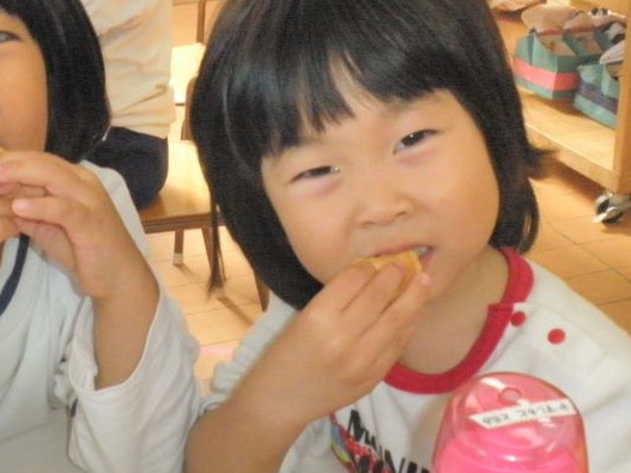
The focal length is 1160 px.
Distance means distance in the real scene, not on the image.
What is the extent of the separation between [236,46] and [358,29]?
0.30 feet

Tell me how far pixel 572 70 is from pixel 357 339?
2540 mm

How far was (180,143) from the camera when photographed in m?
2.15

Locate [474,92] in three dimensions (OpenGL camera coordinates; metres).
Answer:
(0.11, 0.10, -0.81)

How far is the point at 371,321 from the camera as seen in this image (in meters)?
0.70

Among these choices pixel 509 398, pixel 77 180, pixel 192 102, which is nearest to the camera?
pixel 509 398

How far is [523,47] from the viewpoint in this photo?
10.6 feet

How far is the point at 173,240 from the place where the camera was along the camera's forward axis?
2688 millimetres

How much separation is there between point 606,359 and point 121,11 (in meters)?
1.41

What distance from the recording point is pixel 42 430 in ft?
2.79

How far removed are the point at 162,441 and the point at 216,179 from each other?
207 mm

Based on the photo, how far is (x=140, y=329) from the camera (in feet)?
2.59

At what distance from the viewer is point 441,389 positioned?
834 mm

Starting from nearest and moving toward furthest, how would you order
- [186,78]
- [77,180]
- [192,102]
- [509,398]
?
1. [509,398]
2. [77,180]
3. [192,102]
4. [186,78]

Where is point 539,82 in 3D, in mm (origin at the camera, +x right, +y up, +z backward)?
(596, 414, -3153)

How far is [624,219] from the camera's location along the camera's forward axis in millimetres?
2724

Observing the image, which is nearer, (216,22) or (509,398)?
(509,398)

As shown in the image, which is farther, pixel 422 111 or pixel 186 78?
pixel 186 78

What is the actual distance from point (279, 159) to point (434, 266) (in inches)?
4.9

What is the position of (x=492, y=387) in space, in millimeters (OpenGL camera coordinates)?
(68, -58, -461)

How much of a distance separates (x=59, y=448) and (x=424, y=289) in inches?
11.7

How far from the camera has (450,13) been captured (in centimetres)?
80

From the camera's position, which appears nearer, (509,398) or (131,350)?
(509,398)
